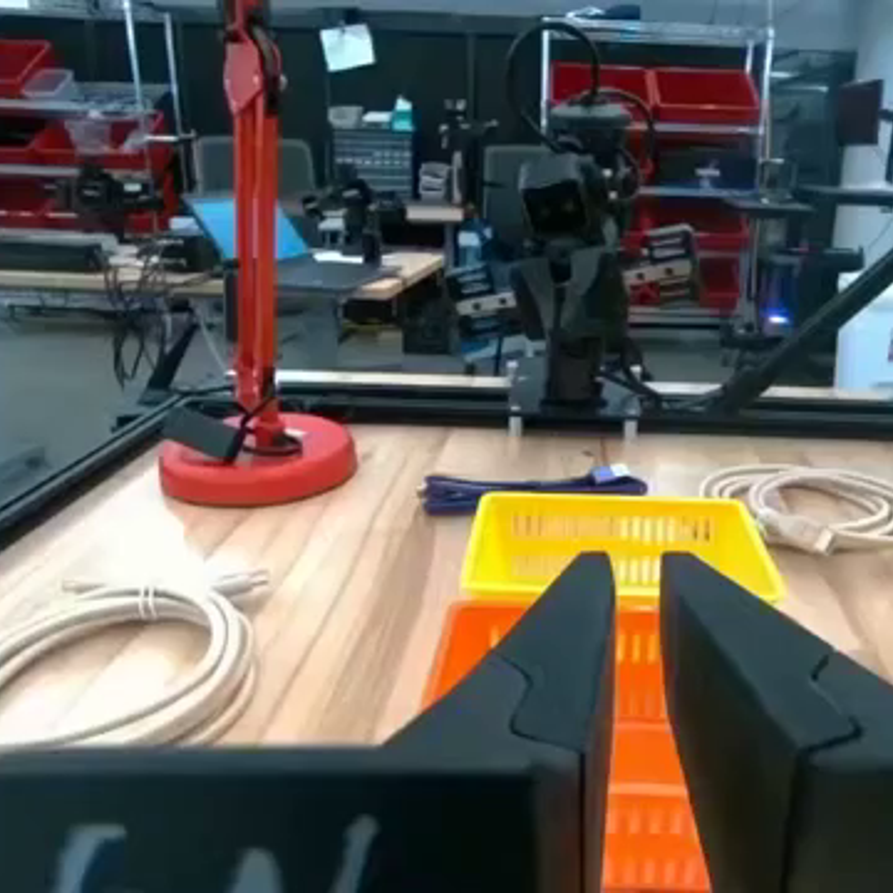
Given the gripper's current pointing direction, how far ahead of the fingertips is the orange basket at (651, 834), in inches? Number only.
5.4
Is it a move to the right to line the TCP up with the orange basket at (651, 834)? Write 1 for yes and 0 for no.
1
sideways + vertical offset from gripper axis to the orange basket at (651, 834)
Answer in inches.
0.8 to the right and 7.1 down
